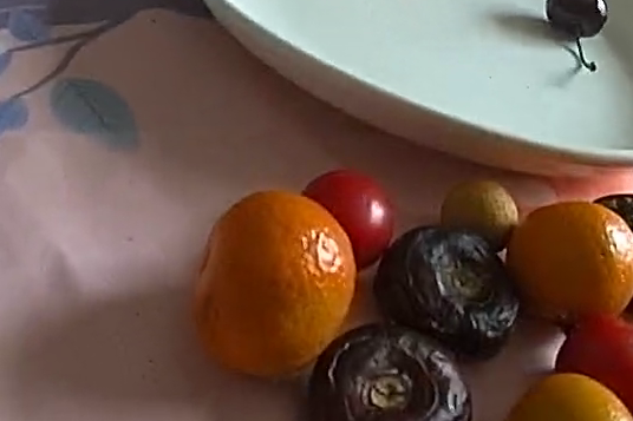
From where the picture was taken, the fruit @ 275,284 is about 16.3 centimetres away.
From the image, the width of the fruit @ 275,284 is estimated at 3.7 centimetres.
